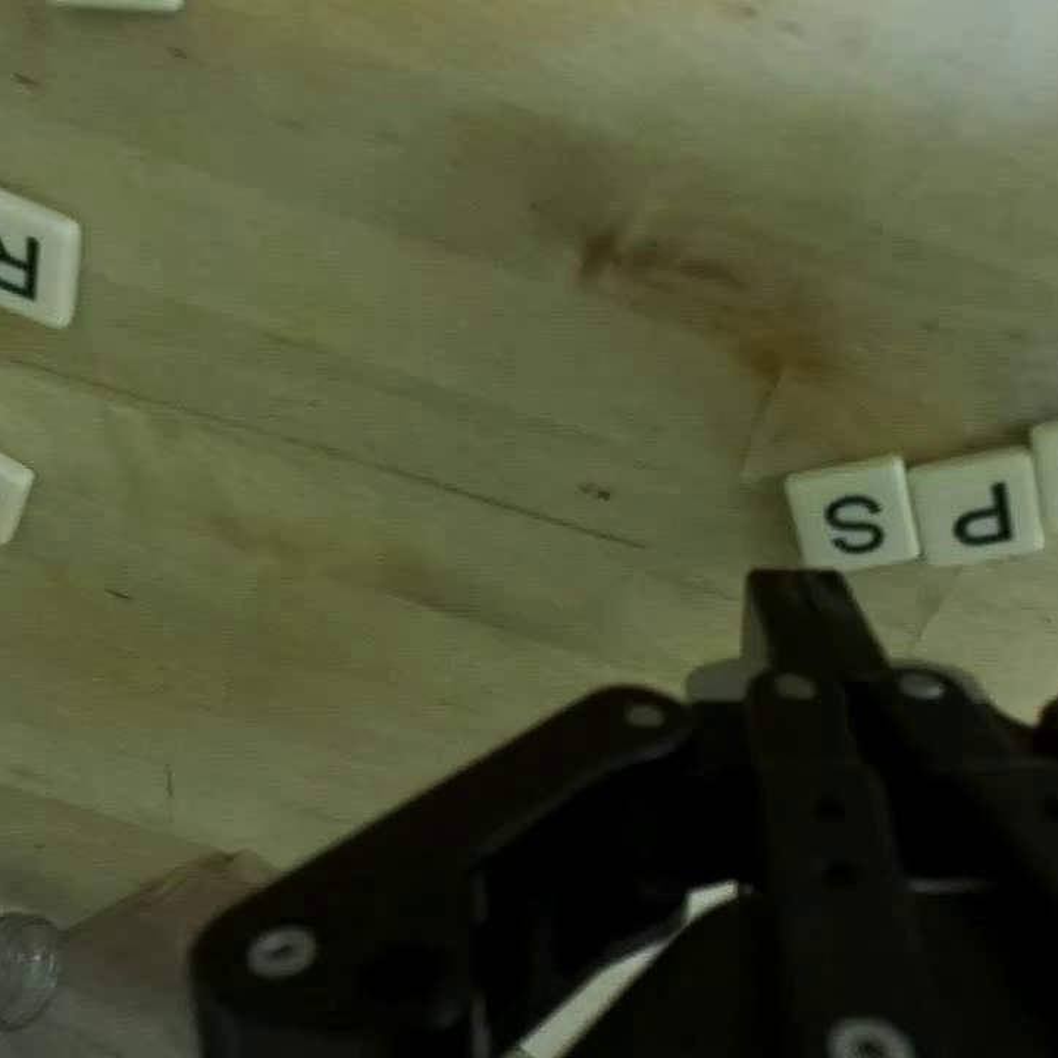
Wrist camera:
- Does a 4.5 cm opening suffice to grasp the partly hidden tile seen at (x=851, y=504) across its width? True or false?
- true
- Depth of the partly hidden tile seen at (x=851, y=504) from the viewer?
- 17.7 cm
